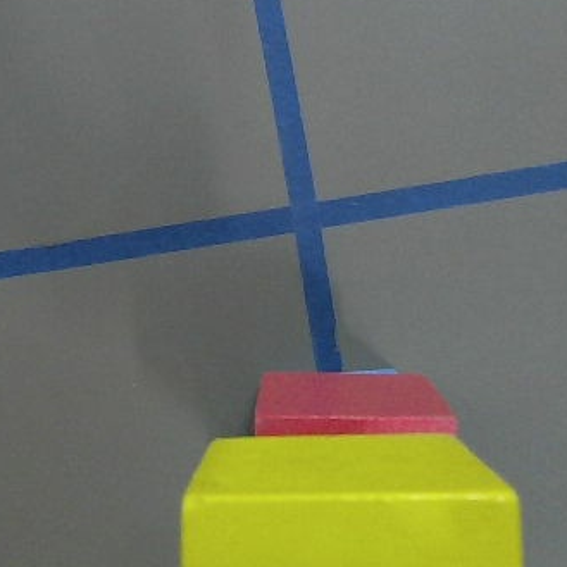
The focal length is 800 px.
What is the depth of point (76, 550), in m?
0.299
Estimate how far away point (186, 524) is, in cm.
14.6
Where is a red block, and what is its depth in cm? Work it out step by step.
Position in the image: (416, 402)
Opposite edges: (257, 404), (447, 404)
Size in the image = 447 − 257 = 190 px
True size ≈ 5.2 cm
Depth = focal length × true size ÷ size in the image = 800 × 5.2 ÷ 190 = 21.9 cm
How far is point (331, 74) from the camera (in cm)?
29.7
